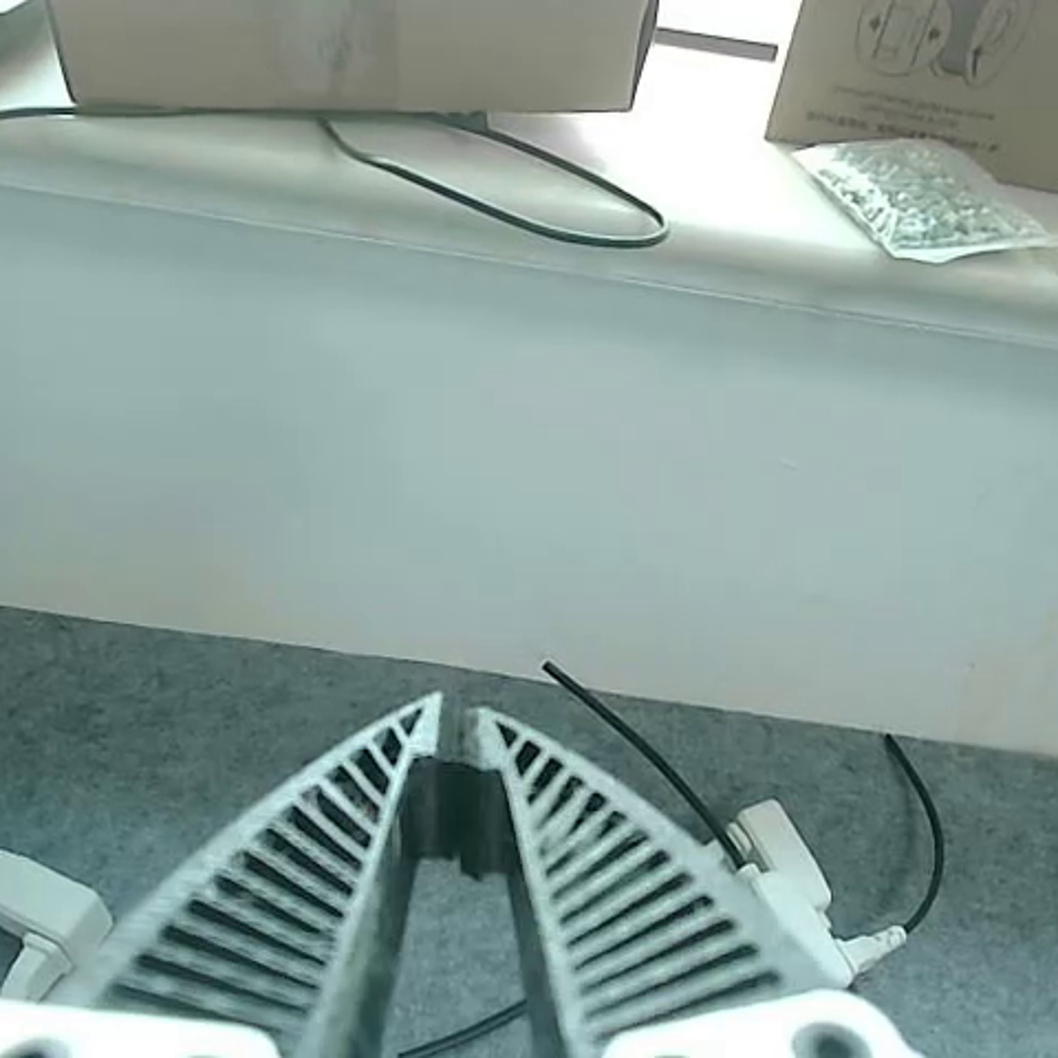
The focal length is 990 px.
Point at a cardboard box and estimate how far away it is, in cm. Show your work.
Pixel: (157, 54)
Edges: (60, 56), (644, 56)
Apparent span = 644 - 60 = 584 px
Real span ≈ 17.9 cm
Depth = focal length * real span / apparent span = 990 * 17.9 / 584 = 30.3 cm
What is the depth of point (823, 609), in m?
0.46
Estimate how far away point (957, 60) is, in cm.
33.2
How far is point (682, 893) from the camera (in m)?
0.09
